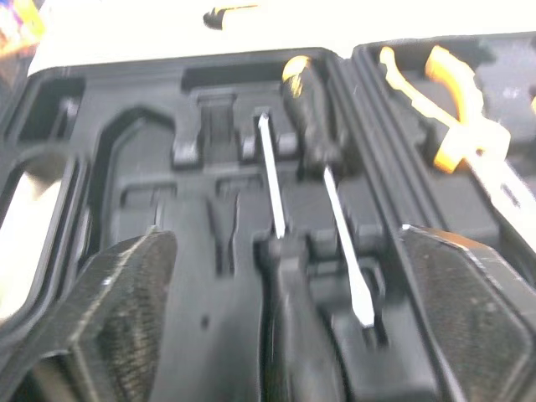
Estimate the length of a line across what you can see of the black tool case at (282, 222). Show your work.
Actual size ≈ 19.1 cm
Endpoints: (51, 222), (501, 222)
Apparent size = 501 - 51 = 450 px
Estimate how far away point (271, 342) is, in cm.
11.7
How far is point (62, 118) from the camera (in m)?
0.19
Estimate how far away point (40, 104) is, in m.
0.18
